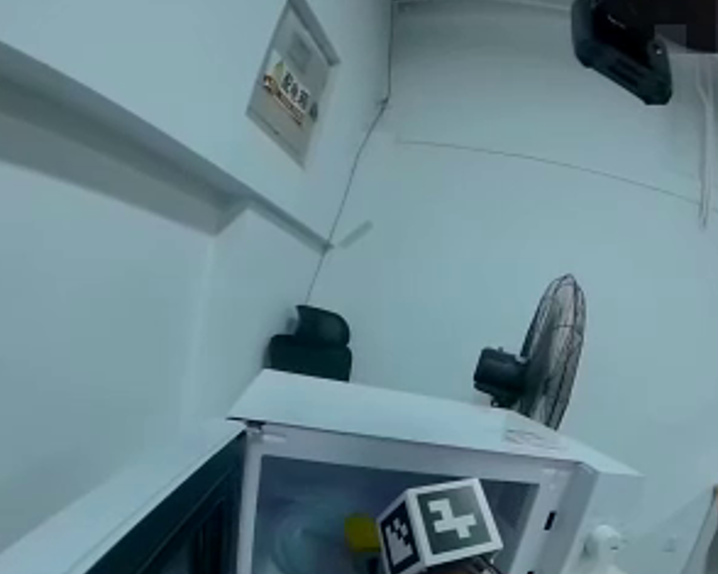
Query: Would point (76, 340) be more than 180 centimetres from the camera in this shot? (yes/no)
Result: No
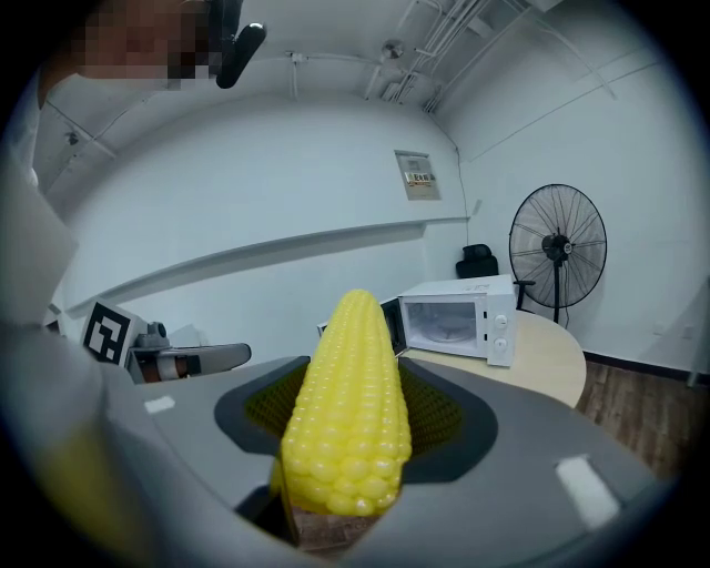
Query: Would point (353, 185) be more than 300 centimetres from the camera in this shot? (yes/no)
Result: No
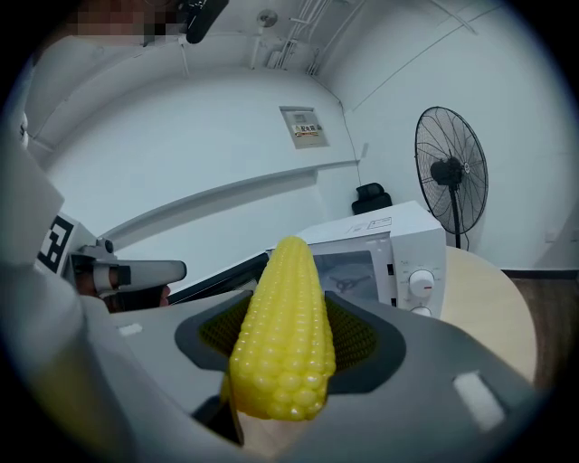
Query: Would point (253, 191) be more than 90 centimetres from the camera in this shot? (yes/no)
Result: Yes
